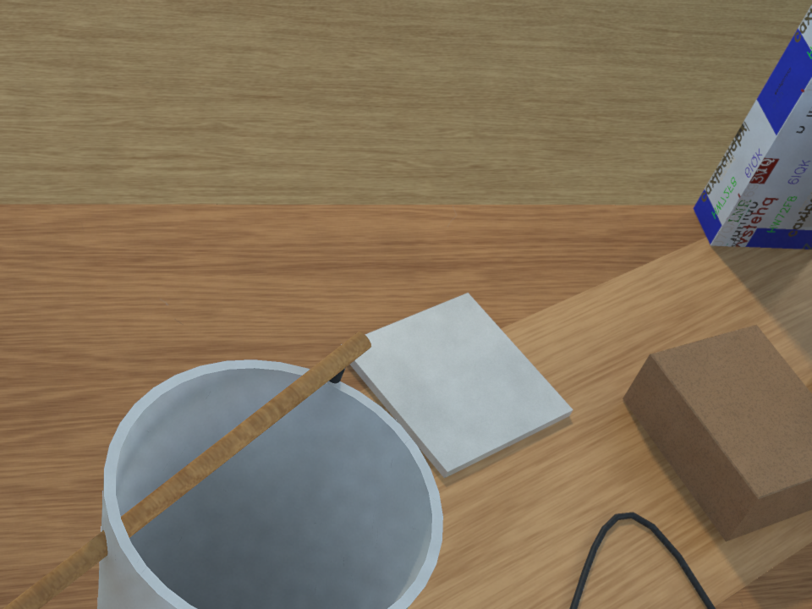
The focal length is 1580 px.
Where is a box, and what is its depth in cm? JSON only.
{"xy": [731, 427], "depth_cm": 89.8}
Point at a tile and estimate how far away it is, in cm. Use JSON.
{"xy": [458, 384], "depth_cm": 91.2}
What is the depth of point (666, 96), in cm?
277.0
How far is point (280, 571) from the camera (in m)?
0.48
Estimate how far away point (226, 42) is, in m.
2.52
